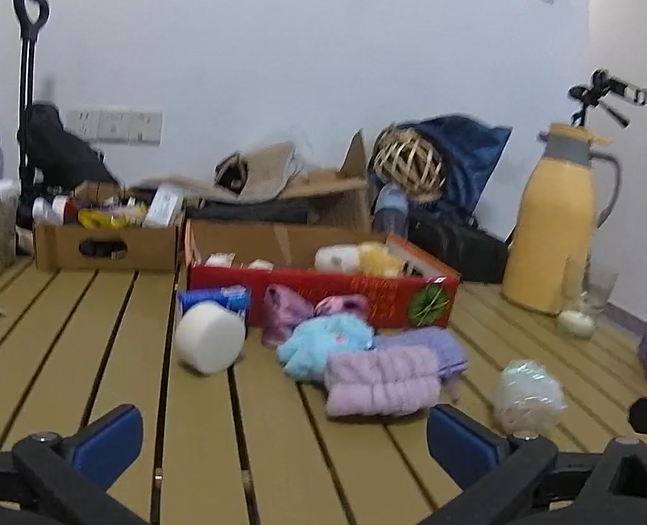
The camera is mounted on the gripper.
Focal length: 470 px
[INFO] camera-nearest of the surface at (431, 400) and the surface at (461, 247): the surface at (431, 400)
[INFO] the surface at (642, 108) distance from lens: 126.7 centimetres
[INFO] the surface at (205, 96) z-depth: 115.9 centimetres
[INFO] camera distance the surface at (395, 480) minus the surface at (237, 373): -11.3 centimetres
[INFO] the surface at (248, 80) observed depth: 117.5 centimetres
